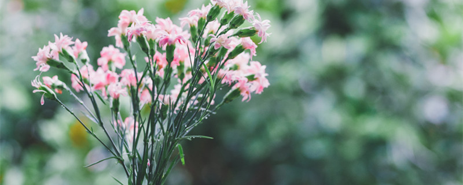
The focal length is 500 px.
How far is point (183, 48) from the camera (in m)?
0.571
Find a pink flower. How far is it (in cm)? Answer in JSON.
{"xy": [258, 77], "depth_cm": 56.9}
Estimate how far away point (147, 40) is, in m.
0.537
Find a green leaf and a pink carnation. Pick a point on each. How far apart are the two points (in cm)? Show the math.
Green leaf: at (100, 161), depth ≈ 51.3 cm
Pink carnation: at (261, 28), depth ≈ 52.8 cm
Difference across the image ≈ 21.7 cm
Depth difference = 52.8 - 51.3 = 1.5 cm
Distance = √(difference across the image² + depth difference²) = √(21.7² + 1.5²) = 21.8 cm
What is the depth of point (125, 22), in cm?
56.4
